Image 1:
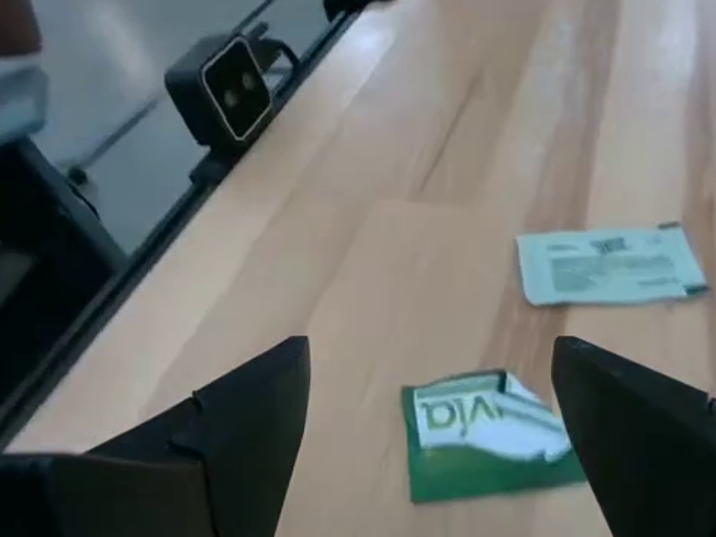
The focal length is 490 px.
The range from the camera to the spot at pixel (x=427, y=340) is 177 millimeters.
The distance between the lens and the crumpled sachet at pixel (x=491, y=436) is 149 millimeters.
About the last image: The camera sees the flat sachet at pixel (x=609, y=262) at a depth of 180 millimeters.
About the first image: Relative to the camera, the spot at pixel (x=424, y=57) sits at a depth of 308 millimeters.
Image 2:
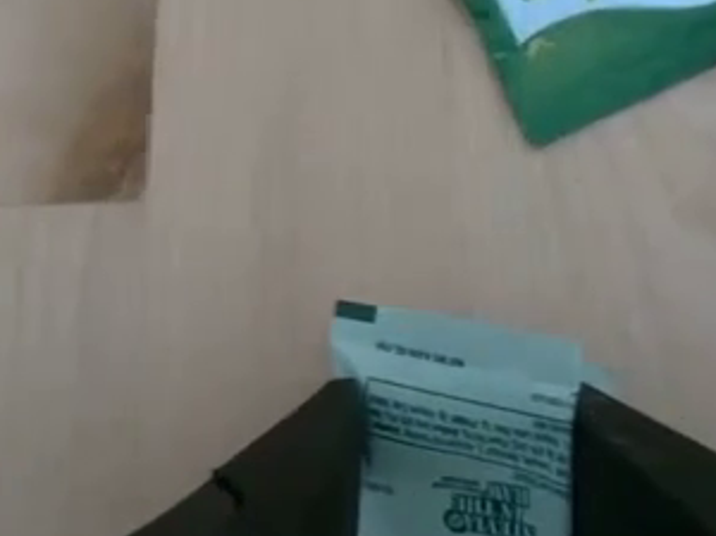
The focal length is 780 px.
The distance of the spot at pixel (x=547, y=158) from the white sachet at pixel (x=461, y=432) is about 36 millimeters.
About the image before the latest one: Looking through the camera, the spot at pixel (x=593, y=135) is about 228 millimeters away.
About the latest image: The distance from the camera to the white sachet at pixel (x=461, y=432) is 92 millimeters.
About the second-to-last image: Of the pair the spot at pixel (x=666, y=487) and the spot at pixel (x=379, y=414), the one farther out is the spot at pixel (x=379, y=414).
